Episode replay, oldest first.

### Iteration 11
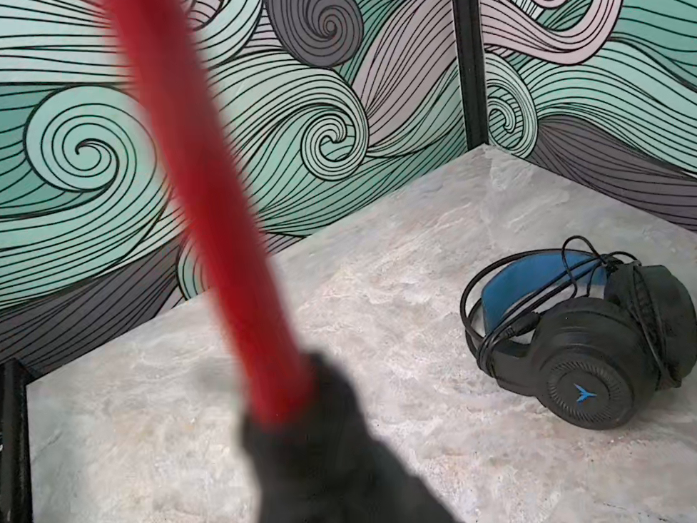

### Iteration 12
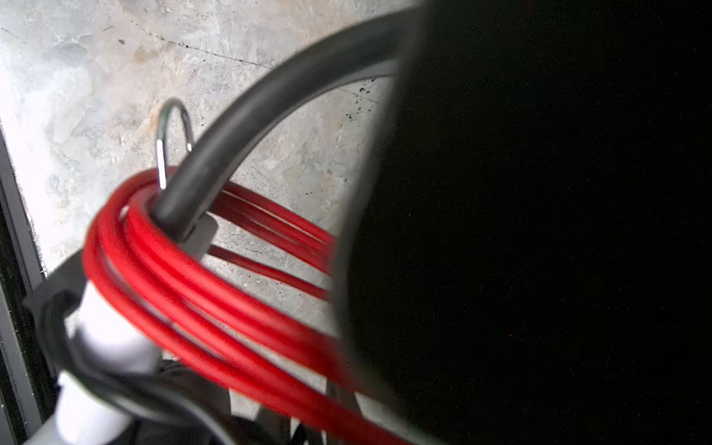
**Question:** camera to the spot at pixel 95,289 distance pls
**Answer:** around 6.4 cm

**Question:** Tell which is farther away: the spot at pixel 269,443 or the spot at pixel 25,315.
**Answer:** the spot at pixel 25,315

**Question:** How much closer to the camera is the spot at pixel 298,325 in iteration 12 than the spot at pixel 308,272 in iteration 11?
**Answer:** 59.3 cm

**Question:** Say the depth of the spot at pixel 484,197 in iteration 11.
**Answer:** around 68.6 cm

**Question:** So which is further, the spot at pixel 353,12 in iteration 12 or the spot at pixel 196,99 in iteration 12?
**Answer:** the spot at pixel 353,12 in iteration 12

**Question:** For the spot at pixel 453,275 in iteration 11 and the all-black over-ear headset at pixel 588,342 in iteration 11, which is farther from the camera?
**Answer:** the spot at pixel 453,275 in iteration 11

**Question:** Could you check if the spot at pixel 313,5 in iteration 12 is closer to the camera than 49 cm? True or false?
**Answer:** true

